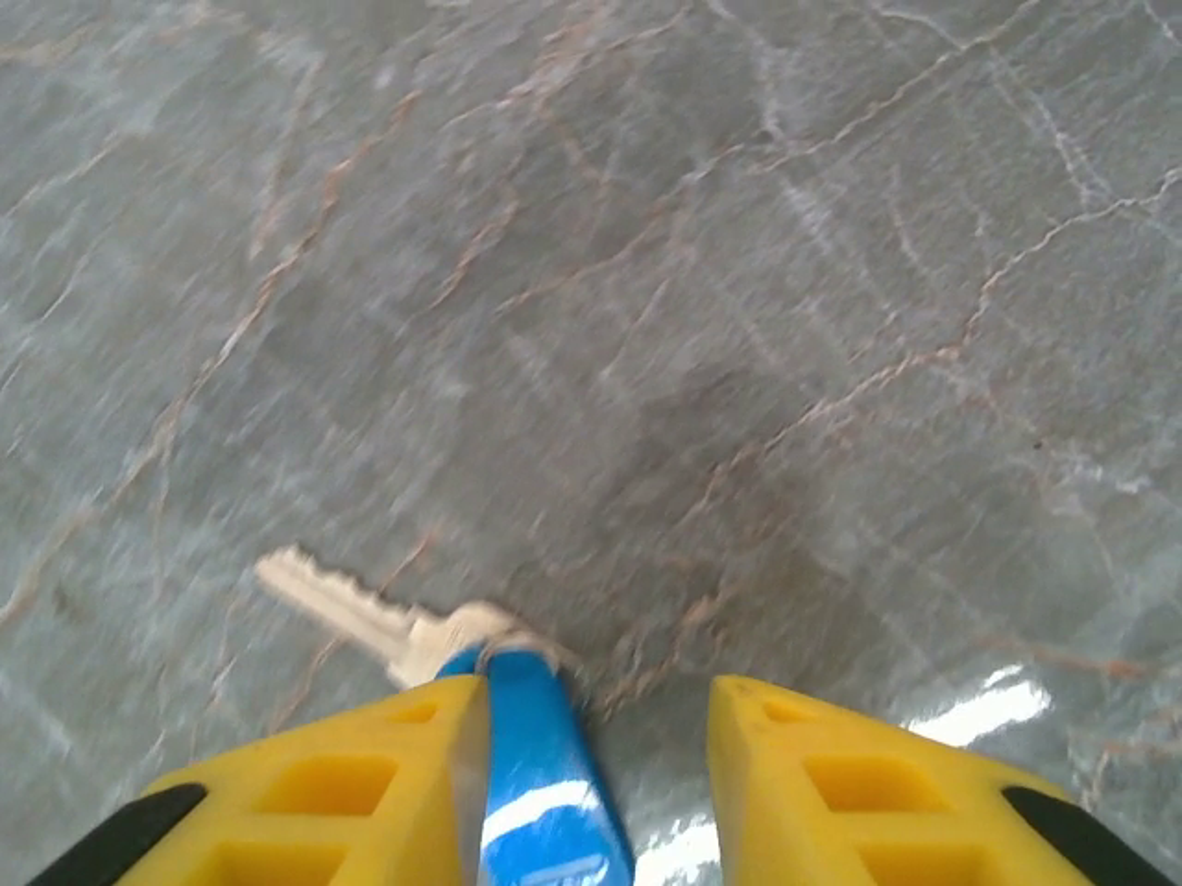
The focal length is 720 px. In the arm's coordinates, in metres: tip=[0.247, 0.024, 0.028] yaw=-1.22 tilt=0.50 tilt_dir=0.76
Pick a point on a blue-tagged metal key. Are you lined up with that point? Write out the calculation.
Blue-tagged metal key: at (518, 711)
Going straight down, the gripper lands at: (625, 665)
Offset right in the image: about -0.015 m
Offset up in the image: about -0.007 m
Image right, in the arm's axes = (cos(yaw), sin(yaw)) = (cos(-1.22), sin(-1.22)) = (0.344, -0.939)
Image up, in the arm's axes = (-sin(yaw), cos(yaw)) = (0.939, 0.344)
Move = offset right * image right + offset up * image up = -0.015 * (0.344, -0.939) + (-0.007) * (0.939, 0.344) = (-0.012, 0.012) m
New position = tip + move = (0.247, 0.024) + (-0.012, 0.012) = (0.235, 0.036) m
Distance to move = sqrt((-0.012)^2 + 0.012^2) = 0.017 m
Lined up (within 0.02 m)? 0.017 < 0.02, so yes
